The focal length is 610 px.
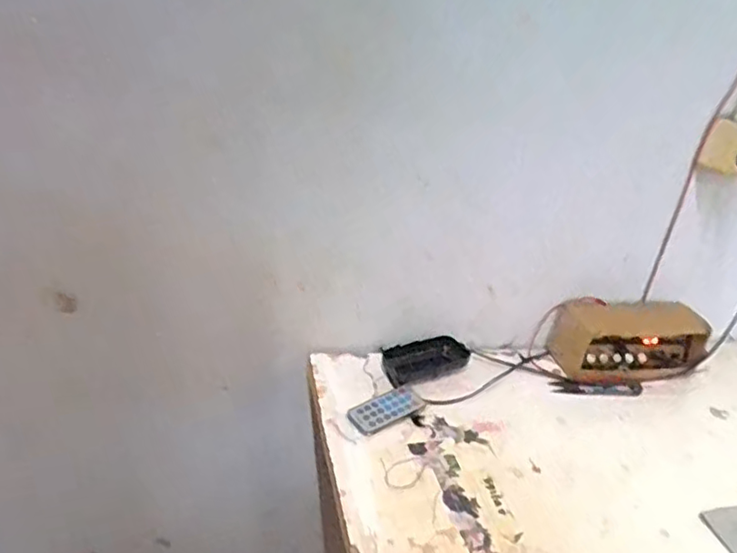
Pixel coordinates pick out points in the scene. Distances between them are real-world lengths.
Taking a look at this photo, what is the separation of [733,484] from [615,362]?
0.183 meters

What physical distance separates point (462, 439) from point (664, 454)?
220mm

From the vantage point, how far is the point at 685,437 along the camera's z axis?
682mm

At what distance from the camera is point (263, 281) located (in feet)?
2.161

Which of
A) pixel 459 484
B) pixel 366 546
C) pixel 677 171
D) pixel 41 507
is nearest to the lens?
pixel 366 546

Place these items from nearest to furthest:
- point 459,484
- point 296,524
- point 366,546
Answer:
1. point 366,546
2. point 459,484
3. point 296,524

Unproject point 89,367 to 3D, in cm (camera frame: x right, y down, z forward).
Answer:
(-32.5, 10.6, 71.2)

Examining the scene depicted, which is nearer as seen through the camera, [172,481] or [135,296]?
[135,296]

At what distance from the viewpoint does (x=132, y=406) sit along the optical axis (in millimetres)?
764

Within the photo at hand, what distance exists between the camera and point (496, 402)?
0.695 m

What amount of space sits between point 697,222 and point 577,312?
18.8cm

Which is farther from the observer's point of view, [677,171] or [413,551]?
[677,171]

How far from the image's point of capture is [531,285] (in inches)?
31.12

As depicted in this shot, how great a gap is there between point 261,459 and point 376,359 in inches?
9.85

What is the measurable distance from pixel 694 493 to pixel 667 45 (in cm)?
46.3

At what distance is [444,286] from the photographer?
765 mm

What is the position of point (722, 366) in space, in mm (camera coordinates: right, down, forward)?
(466, 118, 803)

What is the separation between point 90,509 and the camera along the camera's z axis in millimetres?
826

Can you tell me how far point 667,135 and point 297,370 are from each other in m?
0.529

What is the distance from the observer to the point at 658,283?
80.3 cm

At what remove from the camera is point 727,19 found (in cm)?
64.7

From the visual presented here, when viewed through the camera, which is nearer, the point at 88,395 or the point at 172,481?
the point at 88,395

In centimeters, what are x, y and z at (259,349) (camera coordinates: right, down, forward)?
(-13.3, 9.0, 74.7)
